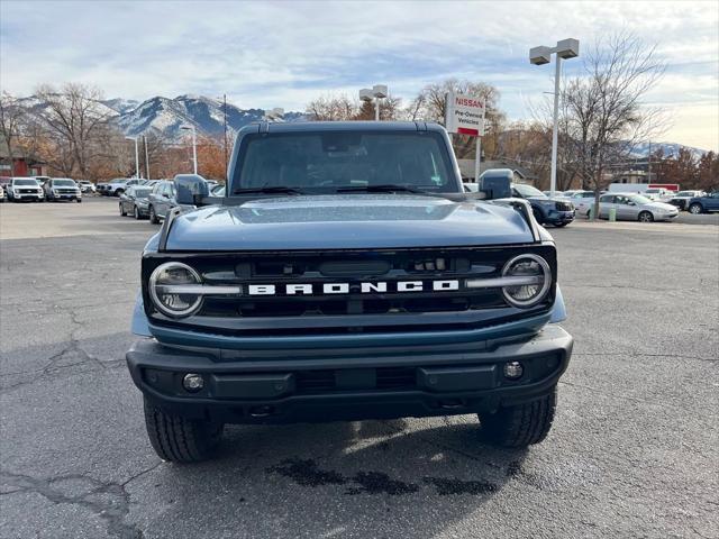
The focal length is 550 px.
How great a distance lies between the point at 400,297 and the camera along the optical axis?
2307 millimetres

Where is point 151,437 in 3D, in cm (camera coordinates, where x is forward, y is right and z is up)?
(283, -107, -86)

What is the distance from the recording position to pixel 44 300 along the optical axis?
24.6 feet

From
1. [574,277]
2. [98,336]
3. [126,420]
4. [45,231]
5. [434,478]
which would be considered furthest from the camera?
[45,231]

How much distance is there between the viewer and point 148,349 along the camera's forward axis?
2.38 meters

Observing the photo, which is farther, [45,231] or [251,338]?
[45,231]

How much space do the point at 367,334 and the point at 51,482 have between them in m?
1.95

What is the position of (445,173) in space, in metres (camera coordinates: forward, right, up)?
(3.91, 0.61, 0.68)

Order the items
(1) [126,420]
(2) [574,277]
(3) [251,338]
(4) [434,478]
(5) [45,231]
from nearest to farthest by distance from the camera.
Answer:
1. (3) [251,338]
2. (4) [434,478]
3. (1) [126,420]
4. (2) [574,277]
5. (5) [45,231]

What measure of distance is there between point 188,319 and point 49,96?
8111 centimetres

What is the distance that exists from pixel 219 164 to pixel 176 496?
212 ft

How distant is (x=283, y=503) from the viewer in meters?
2.65

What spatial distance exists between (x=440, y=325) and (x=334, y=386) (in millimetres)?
515

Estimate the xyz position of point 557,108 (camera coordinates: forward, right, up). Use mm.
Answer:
(24547, 8838, 7185)

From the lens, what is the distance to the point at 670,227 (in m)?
21.8

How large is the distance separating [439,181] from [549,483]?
206 cm

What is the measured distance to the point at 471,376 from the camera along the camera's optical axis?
88.4 inches

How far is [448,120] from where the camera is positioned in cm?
2505

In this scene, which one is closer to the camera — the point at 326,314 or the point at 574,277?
the point at 326,314

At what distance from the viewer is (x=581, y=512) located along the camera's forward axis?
2.54 meters

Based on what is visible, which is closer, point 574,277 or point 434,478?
point 434,478

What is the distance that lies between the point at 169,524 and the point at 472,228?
191 centimetres

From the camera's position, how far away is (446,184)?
12.6ft
